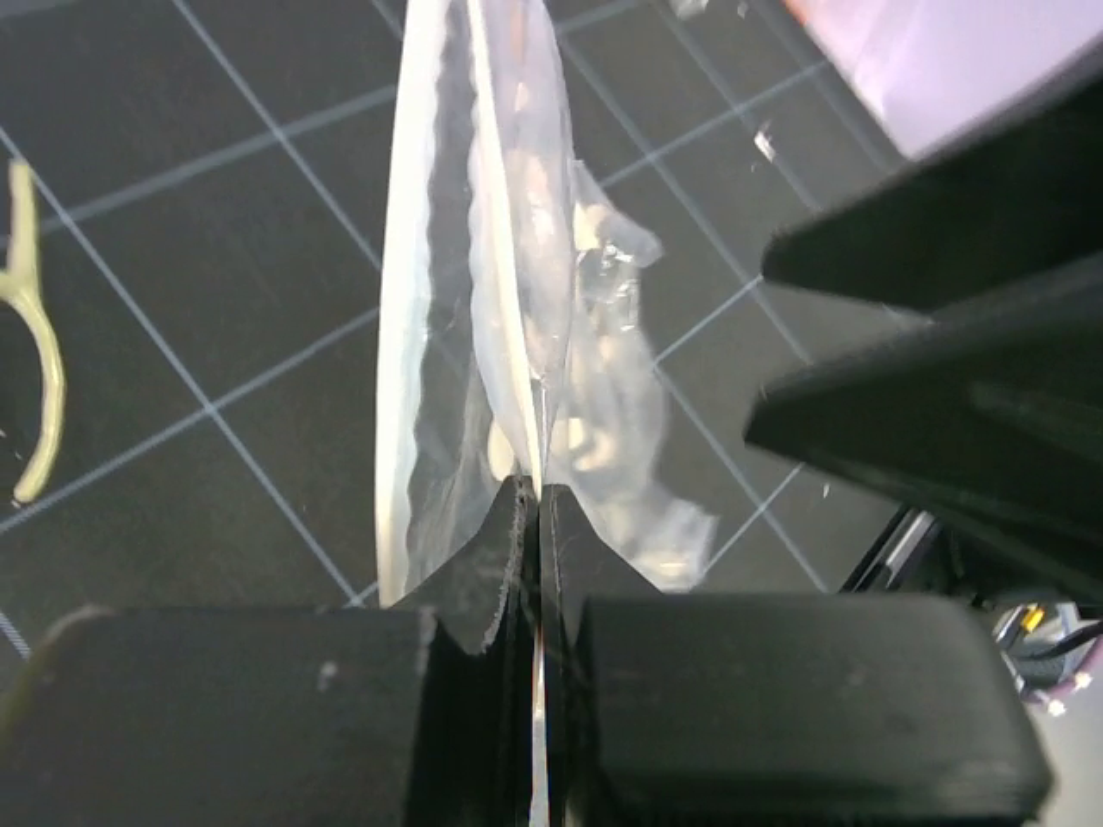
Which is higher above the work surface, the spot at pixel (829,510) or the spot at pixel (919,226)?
The spot at pixel (919,226).
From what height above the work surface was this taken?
Approx. 321 mm.
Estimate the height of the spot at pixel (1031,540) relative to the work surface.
Approx. 251 mm.
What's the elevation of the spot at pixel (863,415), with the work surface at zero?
Approx. 243 mm.
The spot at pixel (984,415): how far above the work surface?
Approx. 256 mm.
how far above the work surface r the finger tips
Approx. 184 mm.
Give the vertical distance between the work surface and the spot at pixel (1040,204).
Approx. 245 mm.
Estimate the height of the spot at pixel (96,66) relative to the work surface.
Approx. 0 mm.
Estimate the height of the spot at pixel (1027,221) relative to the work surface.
Approx. 242 mm.
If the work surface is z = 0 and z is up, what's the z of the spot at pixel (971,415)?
Approx. 254 mm.
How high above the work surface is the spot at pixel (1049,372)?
Approx. 266 mm.
